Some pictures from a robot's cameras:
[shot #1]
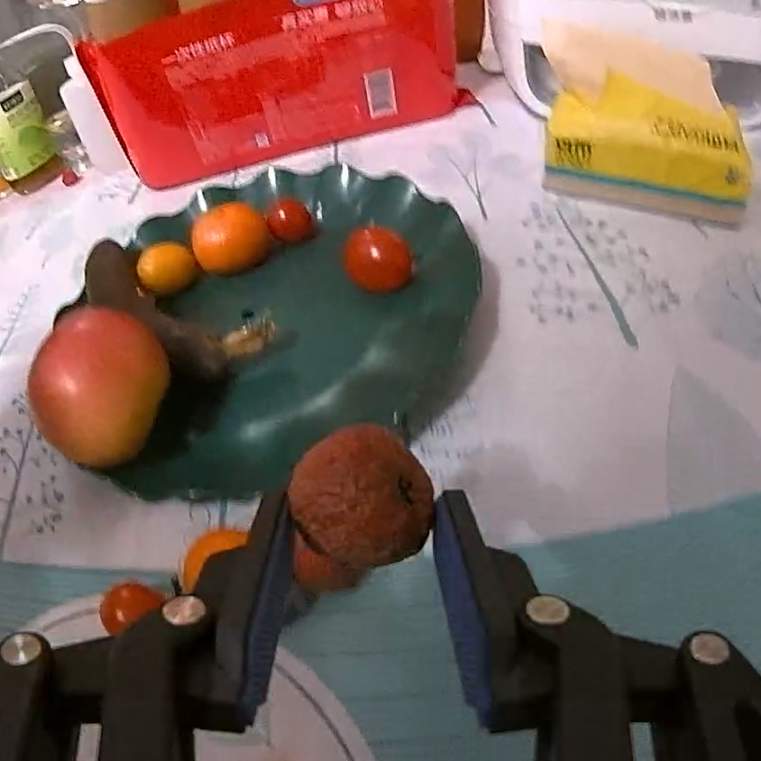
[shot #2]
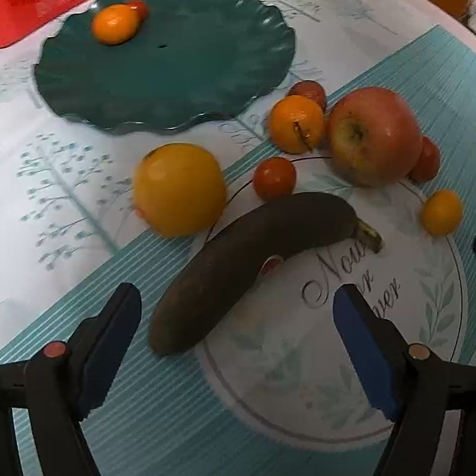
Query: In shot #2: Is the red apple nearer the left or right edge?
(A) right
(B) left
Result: A
